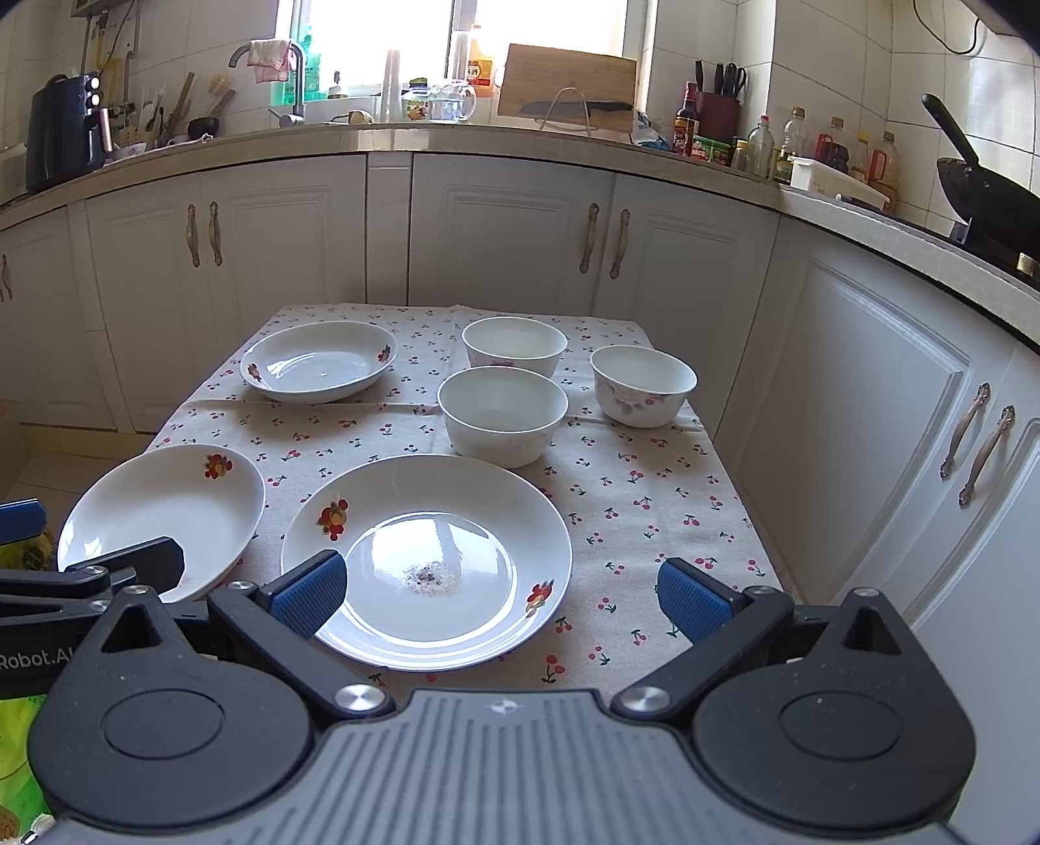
> Is a finger opening of 5 in wide enough for the white bowl near column 651, row 400? Answer yes or no.
yes
> To get the white bowl near column 651, row 400 to the white plate near column 456, row 552, which way does it have to go in the frame: down or up?
down
> In terms of the image's left and right, which way does the cherry-print cloth near column 637, row 497 go to reach the white plate near column 456, row 552?
left
> Horizontal direction for moving the white plate near column 456, row 552 to the white bowl near column 651, row 400? (left/right)
right
